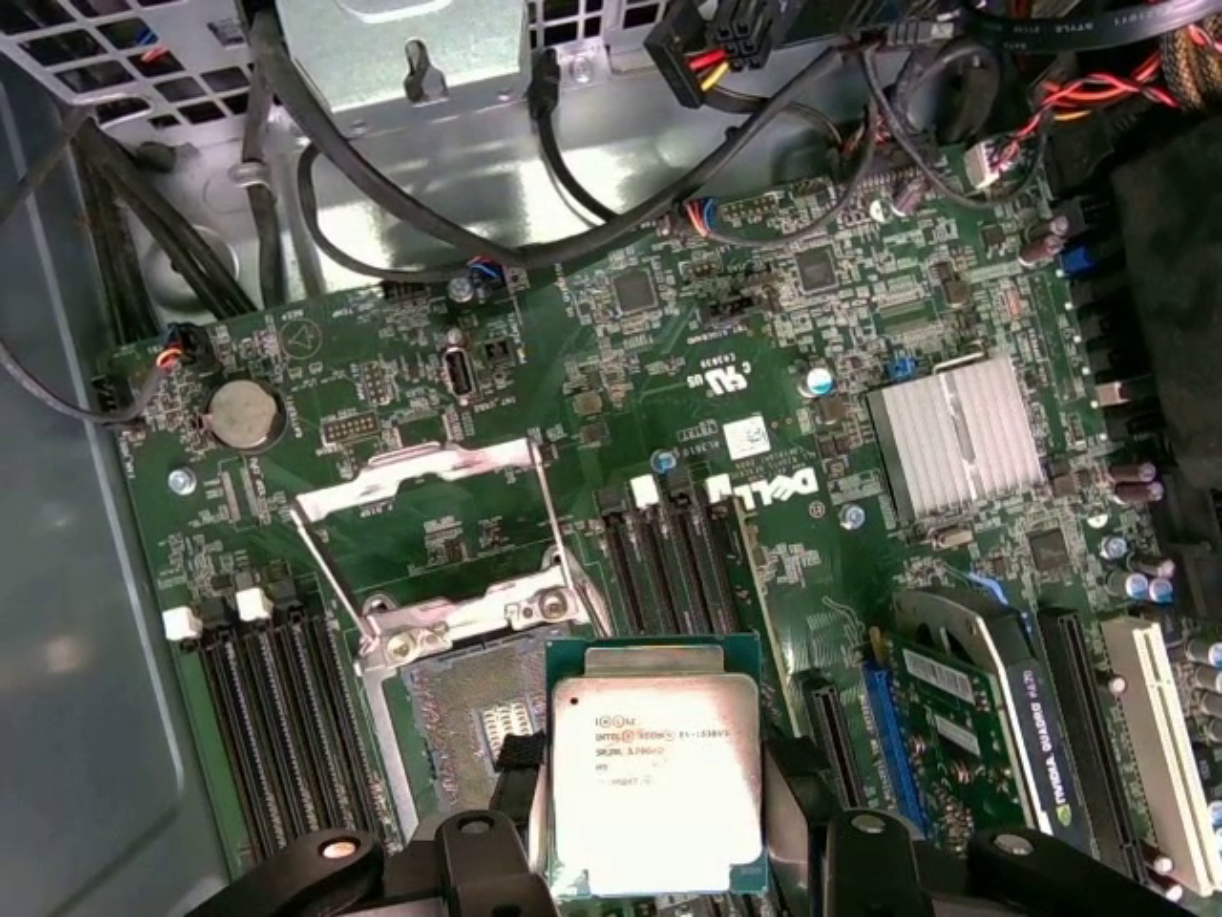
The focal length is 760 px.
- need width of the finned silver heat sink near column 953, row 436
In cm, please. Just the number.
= 4
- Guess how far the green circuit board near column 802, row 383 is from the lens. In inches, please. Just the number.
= 9
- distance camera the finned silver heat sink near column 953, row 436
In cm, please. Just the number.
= 23
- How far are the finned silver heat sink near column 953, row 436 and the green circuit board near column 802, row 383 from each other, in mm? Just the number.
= 49
